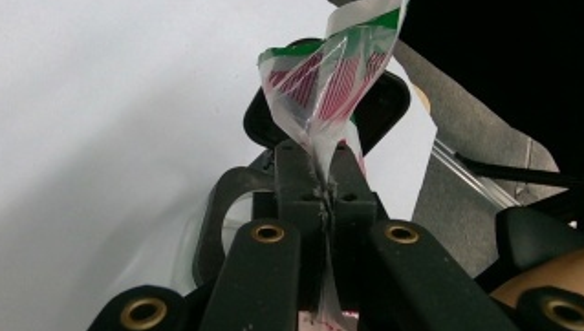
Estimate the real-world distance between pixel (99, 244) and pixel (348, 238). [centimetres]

22.1

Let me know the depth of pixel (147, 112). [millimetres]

306

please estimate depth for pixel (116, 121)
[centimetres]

29.2

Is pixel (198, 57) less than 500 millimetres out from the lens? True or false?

true

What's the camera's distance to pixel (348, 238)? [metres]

0.084

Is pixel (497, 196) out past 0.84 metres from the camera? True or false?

true

